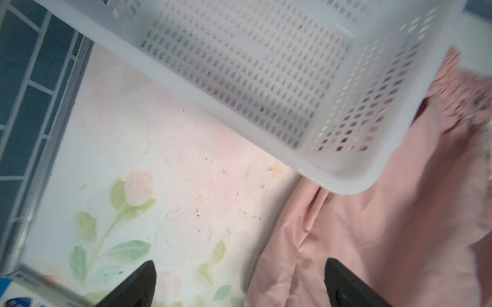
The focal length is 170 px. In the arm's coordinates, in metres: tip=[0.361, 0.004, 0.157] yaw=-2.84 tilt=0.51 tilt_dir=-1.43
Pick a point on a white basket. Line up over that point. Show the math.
White basket: pixel (313, 75)
Spot straight below the gripper: (228, 208)
Gap right in the picture ≈ 0.130 m
Gap up in the picture ≈ 0.187 m
Picture right, in the arm's axes = (cos(yaw), sin(yaw)) = (cos(-2.84), sin(-2.84)) = (-0.955, -0.297)
Picture up, in the arm's axes = (-sin(yaw), cos(yaw)) = (0.297, -0.955)
Move = gap right × picture right + gap up × picture up = 0.130 × (-0.955, -0.297) + 0.187 × (0.297, -0.955) = (-0.069, -0.217) m
Target = tip + move = (0.361, 0.004) + (-0.069, -0.217) = (0.292, -0.213) m
Distance to move = √((-0.069)² + (-0.217)²) = 0.228 m
Lined up before moving (within 0.02 m)? 0.228 ≥ 0.02, so no
